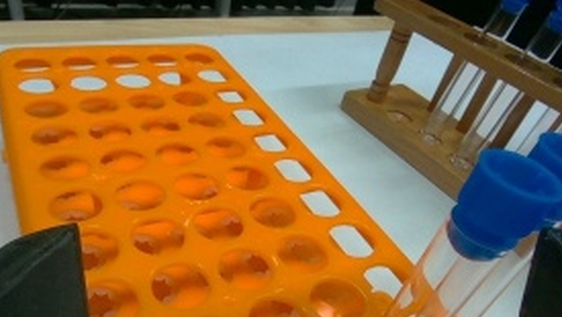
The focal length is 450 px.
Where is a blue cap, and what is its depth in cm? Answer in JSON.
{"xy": [511, 189], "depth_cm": 8.0}
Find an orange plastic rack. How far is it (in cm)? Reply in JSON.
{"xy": [242, 260], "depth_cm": 15.5}
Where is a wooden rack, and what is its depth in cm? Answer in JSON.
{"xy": [389, 109], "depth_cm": 33.7}
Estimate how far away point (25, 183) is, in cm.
16.0
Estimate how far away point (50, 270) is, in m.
0.072
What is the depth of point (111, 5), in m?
2.009
